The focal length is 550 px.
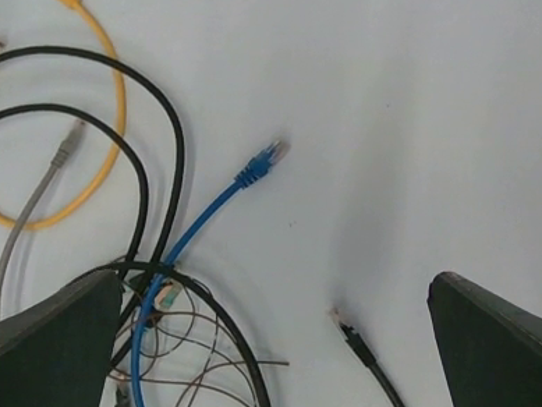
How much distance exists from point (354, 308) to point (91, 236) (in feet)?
0.69

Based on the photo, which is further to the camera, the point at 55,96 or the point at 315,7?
the point at 55,96

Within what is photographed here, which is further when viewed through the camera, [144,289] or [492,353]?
[144,289]

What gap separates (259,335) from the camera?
376 millimetres

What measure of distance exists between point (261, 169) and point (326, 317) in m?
0.11

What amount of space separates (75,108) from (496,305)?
402 millimetres

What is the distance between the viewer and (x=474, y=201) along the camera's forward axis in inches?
13.74

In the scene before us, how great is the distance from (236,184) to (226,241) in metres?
0.04

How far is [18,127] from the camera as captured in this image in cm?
45.4

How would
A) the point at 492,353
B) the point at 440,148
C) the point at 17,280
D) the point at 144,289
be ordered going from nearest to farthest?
the point at 492,353
the point at 440,148
the point at 144,289
the point at 17,280

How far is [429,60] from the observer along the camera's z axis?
36.9cm

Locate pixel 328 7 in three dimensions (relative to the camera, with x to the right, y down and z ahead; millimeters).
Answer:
(41, -141, 395)

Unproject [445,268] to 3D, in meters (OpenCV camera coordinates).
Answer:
(0.112, 0.042, 0.349)

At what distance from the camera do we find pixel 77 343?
0.385 ft

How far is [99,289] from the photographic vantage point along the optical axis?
13.2 centimetres

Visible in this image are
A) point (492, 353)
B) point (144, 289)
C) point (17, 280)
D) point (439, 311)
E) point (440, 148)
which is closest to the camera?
point (492, 353)

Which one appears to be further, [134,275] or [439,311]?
[134,275]

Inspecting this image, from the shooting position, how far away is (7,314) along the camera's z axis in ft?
1.43

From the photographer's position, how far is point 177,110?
1.364 ft

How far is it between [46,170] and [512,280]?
357 millimetres

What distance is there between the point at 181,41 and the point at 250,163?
0.384ft

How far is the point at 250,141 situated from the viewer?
0.40 m

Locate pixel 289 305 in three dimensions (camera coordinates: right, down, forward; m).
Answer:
(0.013, 0.070, 0.373)
